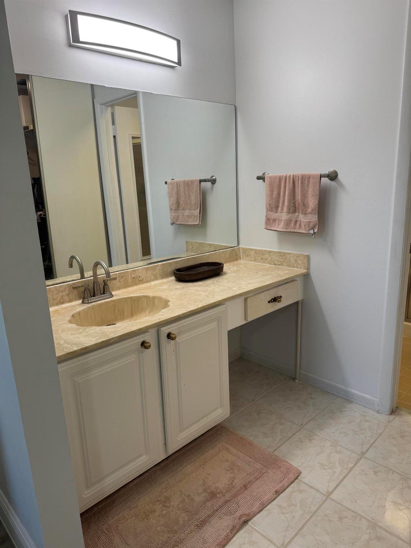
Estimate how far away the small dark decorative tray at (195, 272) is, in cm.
228.5
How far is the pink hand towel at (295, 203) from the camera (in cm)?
224.1
